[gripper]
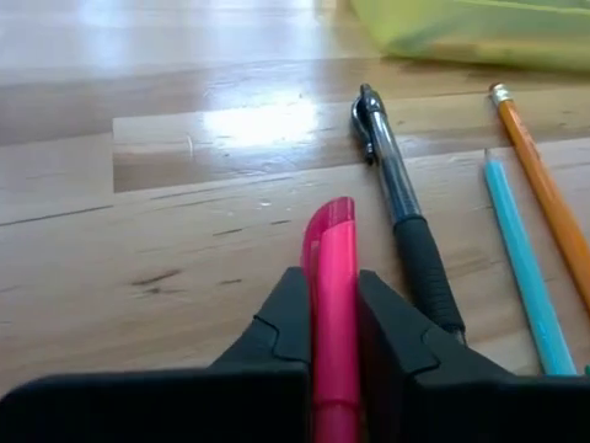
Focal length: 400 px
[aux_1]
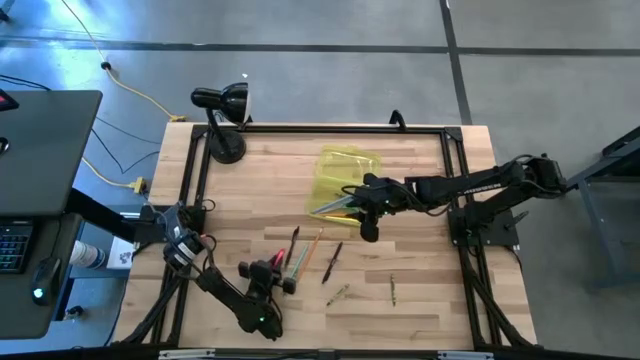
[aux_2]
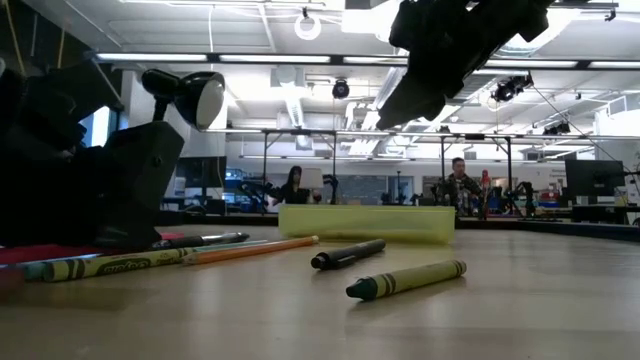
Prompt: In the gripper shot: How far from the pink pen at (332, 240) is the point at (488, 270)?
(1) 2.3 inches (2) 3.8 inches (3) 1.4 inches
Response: (1)

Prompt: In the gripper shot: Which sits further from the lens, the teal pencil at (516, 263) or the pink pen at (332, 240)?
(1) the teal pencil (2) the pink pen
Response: (1)

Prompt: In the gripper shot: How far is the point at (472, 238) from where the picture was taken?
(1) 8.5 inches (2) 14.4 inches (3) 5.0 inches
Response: (3)

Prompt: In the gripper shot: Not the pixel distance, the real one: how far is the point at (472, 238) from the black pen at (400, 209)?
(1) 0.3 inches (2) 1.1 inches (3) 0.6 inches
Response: (2)

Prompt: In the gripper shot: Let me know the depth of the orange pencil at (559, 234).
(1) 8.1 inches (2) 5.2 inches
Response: (2)

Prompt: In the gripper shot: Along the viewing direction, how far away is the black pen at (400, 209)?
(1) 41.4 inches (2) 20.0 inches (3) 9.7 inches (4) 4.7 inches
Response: (4)

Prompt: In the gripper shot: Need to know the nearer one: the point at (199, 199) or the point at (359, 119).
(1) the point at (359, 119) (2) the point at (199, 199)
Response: (2)

